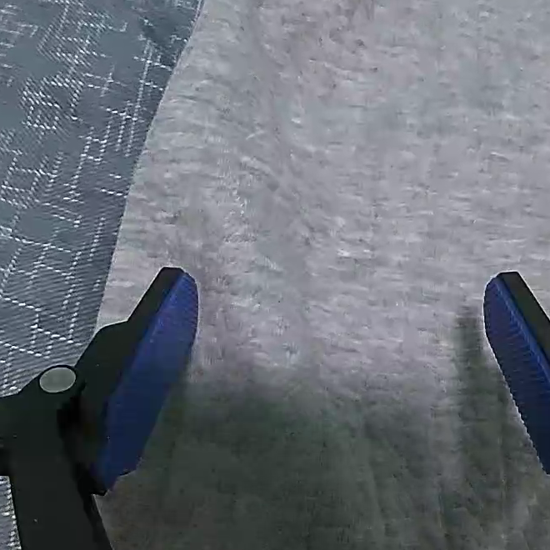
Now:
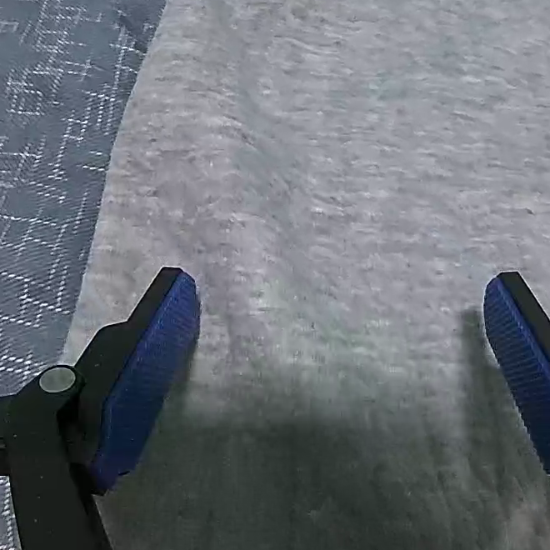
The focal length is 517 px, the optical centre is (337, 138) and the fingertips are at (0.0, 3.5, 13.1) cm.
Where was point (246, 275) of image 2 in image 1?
[267, 318]
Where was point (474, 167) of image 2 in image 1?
[506, 213]
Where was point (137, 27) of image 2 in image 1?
[163, 39]
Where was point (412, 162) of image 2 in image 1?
[444, 206]
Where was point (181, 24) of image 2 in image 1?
[216, 41]
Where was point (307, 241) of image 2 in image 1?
[330, 290]
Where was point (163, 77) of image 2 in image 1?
[191, 95]
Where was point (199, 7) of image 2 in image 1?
[237, 25]
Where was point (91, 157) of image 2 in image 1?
[109, 180]
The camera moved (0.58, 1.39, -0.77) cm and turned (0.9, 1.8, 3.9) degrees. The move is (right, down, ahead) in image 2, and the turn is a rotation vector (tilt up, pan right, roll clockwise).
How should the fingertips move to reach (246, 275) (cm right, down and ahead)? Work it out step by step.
Same point in image 1: (267, 318)
Lens distortion: too large to triangulate
Depth by eye: about 13.4 cm
Right of the camera: about -2.5 cm
Down from the camera: about 3.7 cm
From the fingertips = (right, down, depth) - fingertips = (-2.5, 3.7, 13.4) - (0.0, 3.5, 13.1) = (-2.5, 0.2, 0.3) cm
If I closed now, would that point be between the fingertips? maybe
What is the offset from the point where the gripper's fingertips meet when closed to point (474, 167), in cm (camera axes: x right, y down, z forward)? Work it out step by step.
Same point in image 1: (506, 213)
Lens distortion: small
Corrected for the turn = (506, 213) rotated by (-0.9, -1.8, -3.9) degrees = (493, 209)
Parallax in y = 209 - 167 = 42 px
Pixels from centre = 209 - 138 = 71 px
Depth = (focal length * move down - pixels from centre * move ahead) / parallax = (517 * 1.39 - 71 * (-0.77)) / 42 = (718.63 - (-54.67)) / 42 = 773.3 / 42 = 18.4 cm
Right of the camera = (x - centre x) * depth / focal length = (474 - 337) * 18.4 / 517 = 4.9 cm
Down from the camera = (y - centre y) * depth / focal length = (167 - 138) * 18.4 / 517 = 1.0 cm
From the fingertips = (right, down, depth) - fingertips = (4.9, 1.0, 18.4) - (0.0, 3.5, 13.1) = (4.9, -2.5, 5.3) cm
If I closed now, would that point be between the fingertips? no
